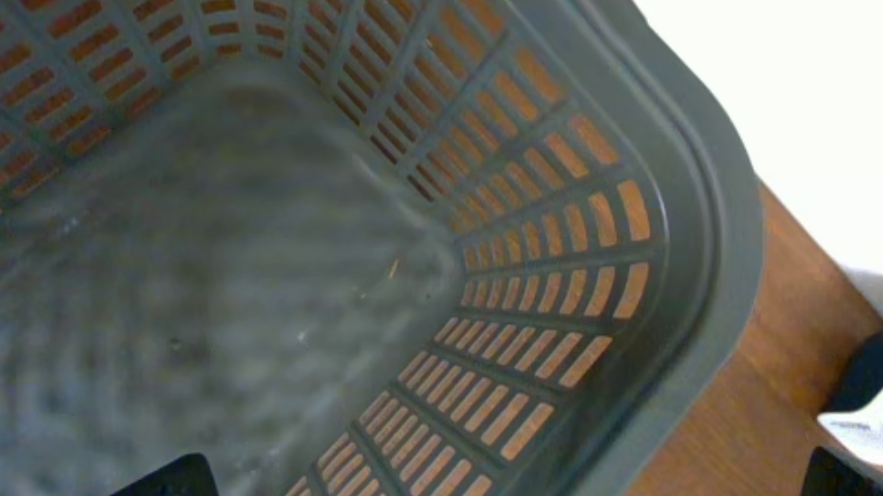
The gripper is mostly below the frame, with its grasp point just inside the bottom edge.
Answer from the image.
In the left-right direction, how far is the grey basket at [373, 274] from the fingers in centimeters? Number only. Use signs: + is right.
-10.1
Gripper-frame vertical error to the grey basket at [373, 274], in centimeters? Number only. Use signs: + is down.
11.2
